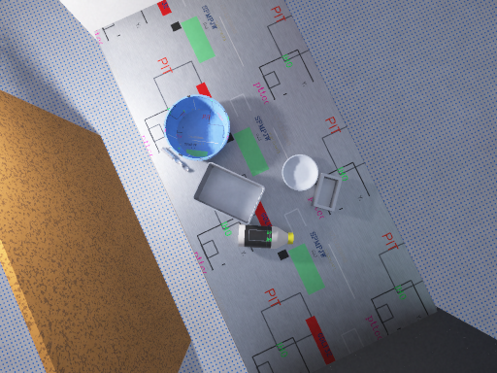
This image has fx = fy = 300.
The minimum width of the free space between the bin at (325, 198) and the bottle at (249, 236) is 3.4 inches.
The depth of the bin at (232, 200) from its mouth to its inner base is 3.0 inches.
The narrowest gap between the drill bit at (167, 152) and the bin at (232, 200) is 2.0 inches.
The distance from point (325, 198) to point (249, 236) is 9.1 inches.
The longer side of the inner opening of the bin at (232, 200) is 5.8 inches.
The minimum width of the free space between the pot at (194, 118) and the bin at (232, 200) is 0.5 inches.
